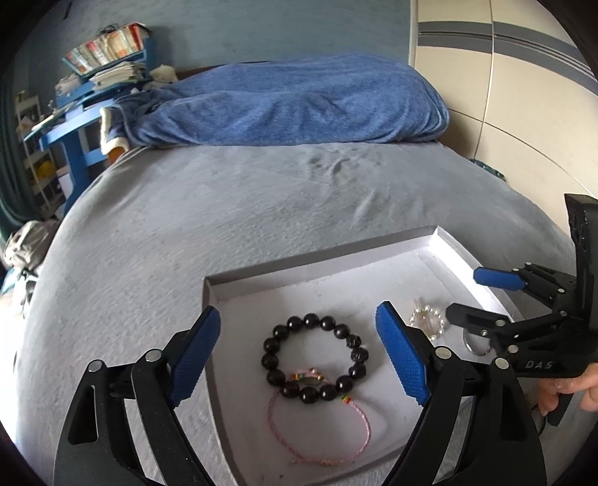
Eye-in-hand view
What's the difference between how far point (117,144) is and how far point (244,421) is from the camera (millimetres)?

~403 mm

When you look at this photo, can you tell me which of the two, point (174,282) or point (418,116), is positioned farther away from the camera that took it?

point (418,116)

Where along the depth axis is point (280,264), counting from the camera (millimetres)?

~221 mm

